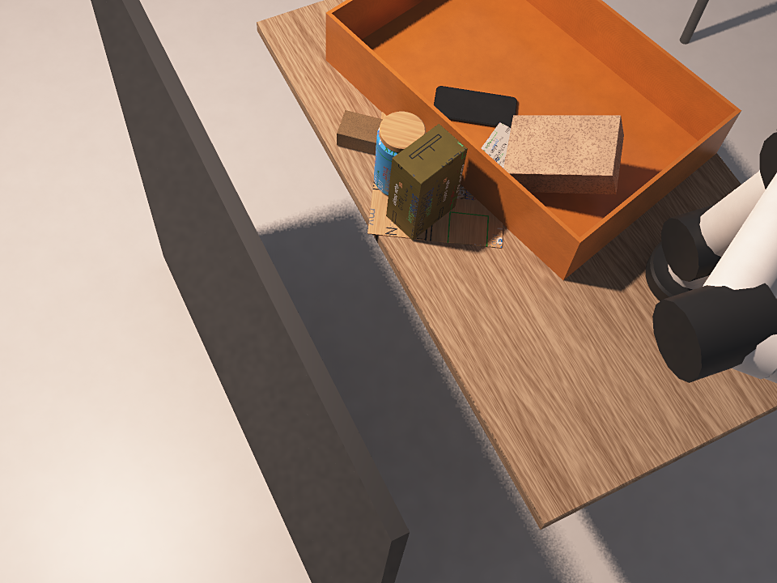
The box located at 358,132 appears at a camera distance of 1.68m.
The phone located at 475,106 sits 1.76m from the camera.
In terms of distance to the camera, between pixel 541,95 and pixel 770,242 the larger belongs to pixel 541,95.
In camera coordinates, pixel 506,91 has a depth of 1.79m.
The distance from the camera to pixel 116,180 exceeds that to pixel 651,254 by 0.86m.
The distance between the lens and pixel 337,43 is 1.73m.
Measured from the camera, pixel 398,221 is 1.62m away.
